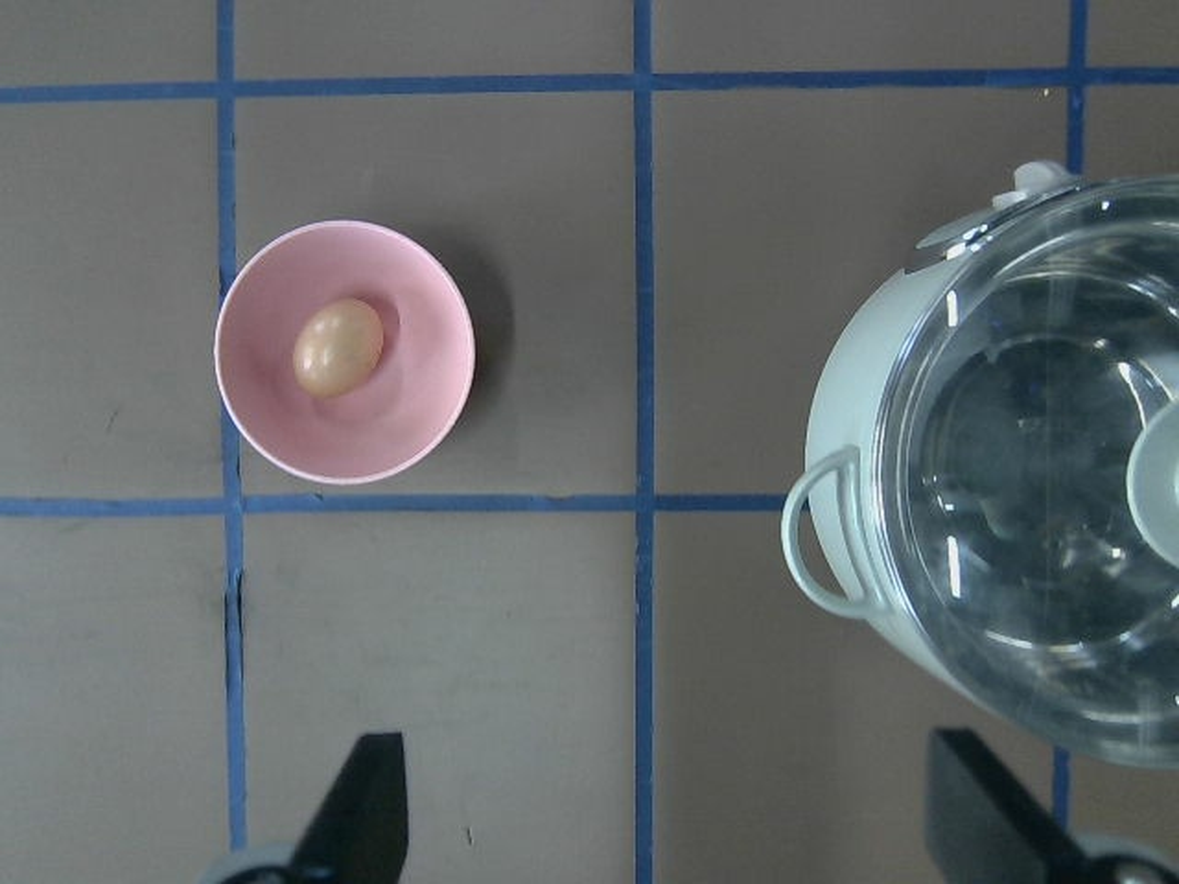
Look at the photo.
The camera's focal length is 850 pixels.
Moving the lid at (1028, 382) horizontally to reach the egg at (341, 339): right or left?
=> left
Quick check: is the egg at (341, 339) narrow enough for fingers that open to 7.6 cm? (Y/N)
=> Y
